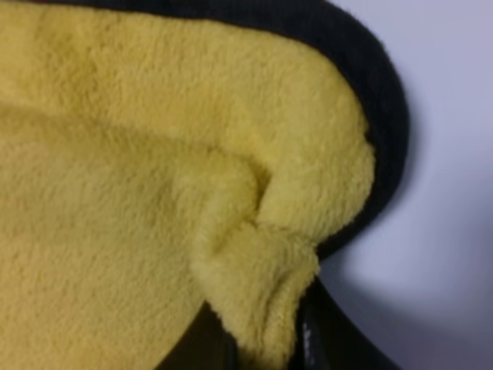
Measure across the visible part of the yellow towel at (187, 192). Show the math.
Physical size ~ 6.9 cm
Edges: (187, 20), (187, 325)
Size in pixels = 325 - 20 = 305 px
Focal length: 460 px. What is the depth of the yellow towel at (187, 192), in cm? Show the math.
Distance = focal length * physical size / size in pixels = 460 * 6.9 / 305 = 10.4 cm
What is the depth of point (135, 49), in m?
0.111
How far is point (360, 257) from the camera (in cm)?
11.4
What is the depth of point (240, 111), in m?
0.110
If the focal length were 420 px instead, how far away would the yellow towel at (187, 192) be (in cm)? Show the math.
Distance = focal length * physical size / size in pixels = 420 * 6.9 / 305 = 9.5 cm
